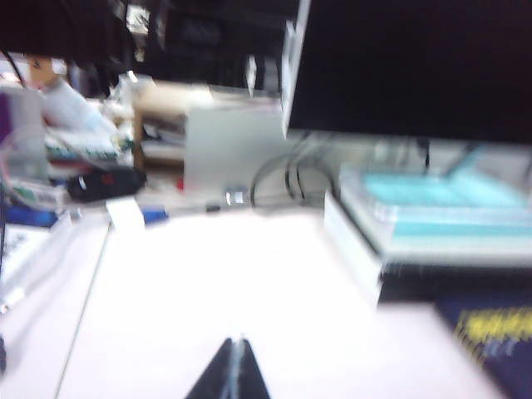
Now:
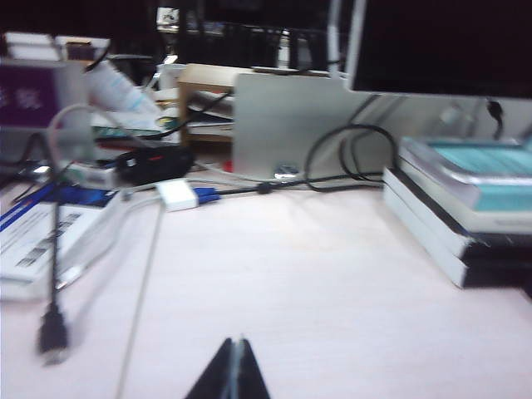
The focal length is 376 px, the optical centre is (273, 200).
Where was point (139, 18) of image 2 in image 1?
[96, 43]
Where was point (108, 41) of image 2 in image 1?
[65, 63]
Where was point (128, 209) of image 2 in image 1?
[76, 229]
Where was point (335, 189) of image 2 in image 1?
[280, 208]
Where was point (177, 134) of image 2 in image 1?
[131, 156]
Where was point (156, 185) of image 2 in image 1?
[107, 205]
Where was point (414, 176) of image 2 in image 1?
[347, 204]
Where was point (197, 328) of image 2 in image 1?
[130, 348]
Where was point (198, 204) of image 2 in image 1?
[146, 224]
